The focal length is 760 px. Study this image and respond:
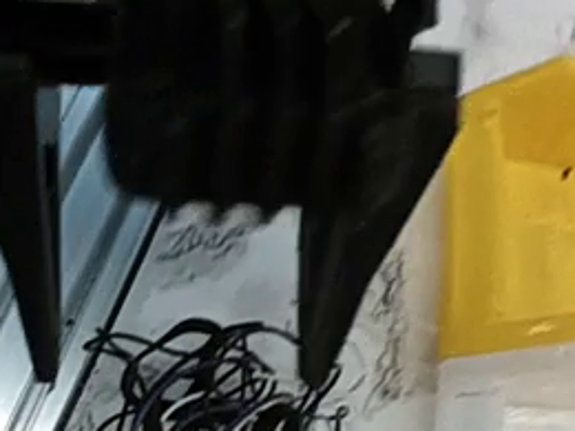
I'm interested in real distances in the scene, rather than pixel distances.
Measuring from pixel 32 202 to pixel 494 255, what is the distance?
0.203m

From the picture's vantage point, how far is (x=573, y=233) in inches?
14.25

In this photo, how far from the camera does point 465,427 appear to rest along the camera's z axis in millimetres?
282

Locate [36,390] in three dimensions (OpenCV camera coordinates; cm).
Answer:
(-10.1, 7.3, 29.6)

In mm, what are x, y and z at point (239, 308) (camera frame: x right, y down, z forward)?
(-20, 39, 323)

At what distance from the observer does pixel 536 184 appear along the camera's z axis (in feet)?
1.206

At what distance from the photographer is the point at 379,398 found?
31.8 cm

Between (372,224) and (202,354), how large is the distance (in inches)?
5.64

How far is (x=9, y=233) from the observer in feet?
0.504

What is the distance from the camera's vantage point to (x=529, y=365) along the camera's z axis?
10.67 inches

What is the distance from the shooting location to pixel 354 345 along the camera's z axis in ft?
1.066

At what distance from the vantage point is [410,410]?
318mm

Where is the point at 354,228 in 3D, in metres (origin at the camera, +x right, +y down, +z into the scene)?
(0.015, 0.003, 0.168)

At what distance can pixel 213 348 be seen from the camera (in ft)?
0.957

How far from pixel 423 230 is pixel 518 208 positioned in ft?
0.168
